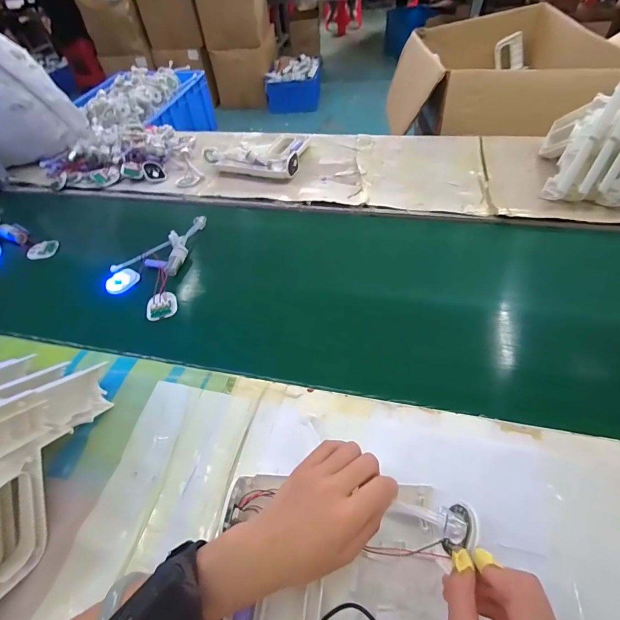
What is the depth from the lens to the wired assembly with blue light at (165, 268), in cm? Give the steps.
Edge pixels: (196, 217), (161, 320)
Physical size across the view ≈ 20.4 cm
Size in pixels = √((196 - 161)² + (320 - 217)²) = 109 px
Focal length ≈ 350 px
Distance = focal length × physical size / size in pixels = 350 × 20.4 / 109 = 65.5 cm
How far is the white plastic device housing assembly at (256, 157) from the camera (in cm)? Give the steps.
Edge pixels: (203, 149), (306, 149)
Physical size across the view ≈ 26.0 cm
Size in pixels = 306 - 203 = 103 px
Distance = focal length × physical size / size in pixels = 350 × 26.0 / 103 = 88.3 cm
